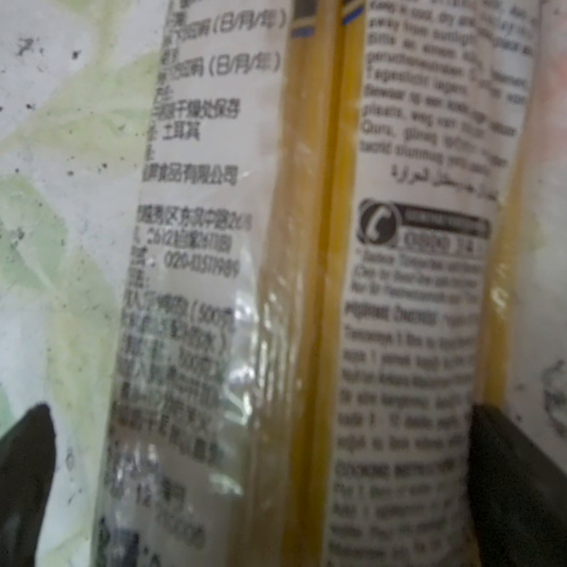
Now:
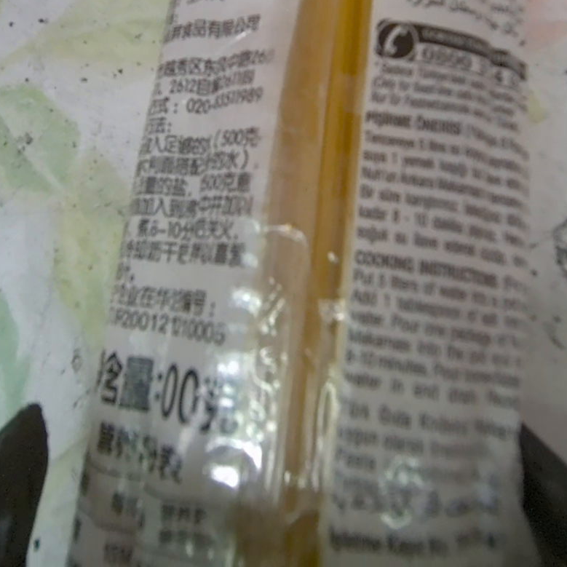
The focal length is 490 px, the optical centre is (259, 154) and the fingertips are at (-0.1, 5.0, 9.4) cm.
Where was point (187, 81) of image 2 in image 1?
[164, 232]
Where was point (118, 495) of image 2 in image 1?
out of view
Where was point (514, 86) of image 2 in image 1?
[485, 256]
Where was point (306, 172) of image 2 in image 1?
[284, 381]
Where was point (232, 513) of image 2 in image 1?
out of view
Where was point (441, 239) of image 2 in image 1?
[412, 439]
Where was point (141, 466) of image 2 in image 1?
out of view
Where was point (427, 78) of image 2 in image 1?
[407, 266]
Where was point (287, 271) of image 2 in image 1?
[264, 490]
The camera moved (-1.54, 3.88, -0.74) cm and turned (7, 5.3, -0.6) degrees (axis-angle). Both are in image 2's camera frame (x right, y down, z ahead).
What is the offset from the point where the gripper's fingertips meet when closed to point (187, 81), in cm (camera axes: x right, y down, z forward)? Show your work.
In image 1: (164, 232)
Lens distortion: small
With the camera's turn undone = (164, 232) rotated by (-7, -5.3, 0.6) degrees = (111, 296)
Disparity in y = 296 - 81 = 215 px
Pixels from centre = 296 - 154 = 142 px
Depth = (focal length * move down - pixels from centre * move ahead) / disparity = (490 * 3.88 - 142 * (-0.74)) / 215 = (1901.2 - (-105.08)) / 215 = 2006.28 / 215 = 9.3 cm
Right of the camera = (x - centre x) * depth / focal length = (187 - 259) * 9.3 / 490 = -1.4 cm
Down from the camera = (y - centre y) * depth / focal length = (81 - 154) * 9.3 / 490 = -1.4 cm
Offset = (right, down, depth) - fingertips = (-1.4, -1.4, 9.3) - (-0.1, 5.0, 9.4) = (-1.3, -6.4, -0.1) cm
Between the fingers? no
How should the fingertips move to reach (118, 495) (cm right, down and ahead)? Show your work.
In image 1: out of view, so can't triangulate
Depth by eye: about 7.9 cm
Right of the camera: about -2.3 cm
Down from the camera: about 5.1 cm
Offset = (right, down, depth) - fingertips = (-2.3, 5.1, 7.9) - (-0.1, 5.0, 9.4) = (-2.2, 0.1, -1.5) cm
Between the fingers? maybe
